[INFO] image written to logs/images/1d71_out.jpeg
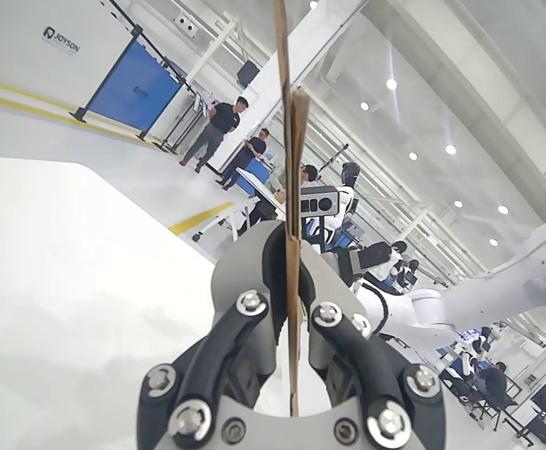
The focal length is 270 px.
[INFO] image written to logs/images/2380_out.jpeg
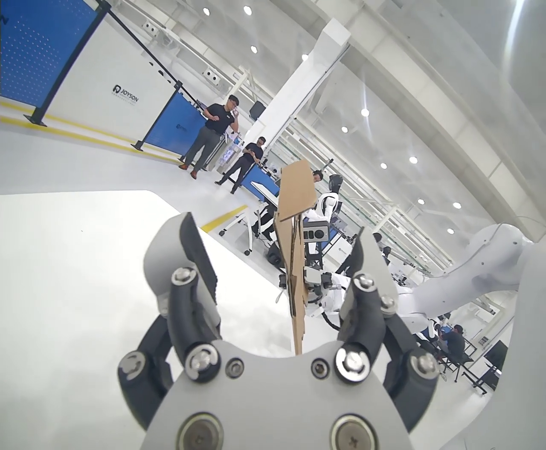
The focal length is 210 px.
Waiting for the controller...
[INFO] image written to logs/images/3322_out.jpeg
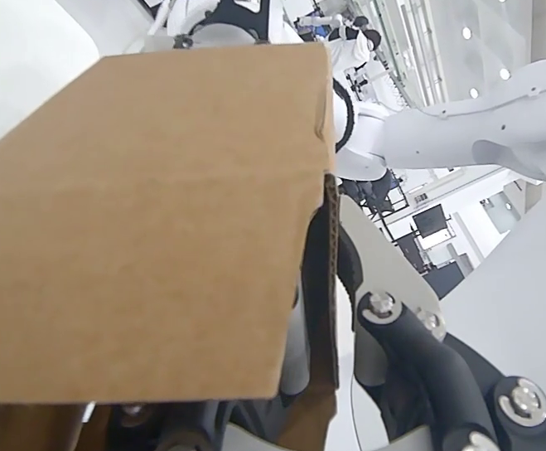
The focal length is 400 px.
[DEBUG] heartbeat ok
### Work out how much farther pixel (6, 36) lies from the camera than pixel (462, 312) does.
about 0.2 feet

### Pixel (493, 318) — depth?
about 1.1 feet

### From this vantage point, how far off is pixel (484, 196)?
about 16.6 feet

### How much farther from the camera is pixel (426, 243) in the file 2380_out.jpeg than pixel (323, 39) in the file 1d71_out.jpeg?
7.2 feet

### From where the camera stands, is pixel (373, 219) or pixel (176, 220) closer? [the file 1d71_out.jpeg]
pixel (176, 220)

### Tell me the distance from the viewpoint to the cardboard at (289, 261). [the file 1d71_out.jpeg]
about 0.3 feet

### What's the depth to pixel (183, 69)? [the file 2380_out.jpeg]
about 14.8 feet

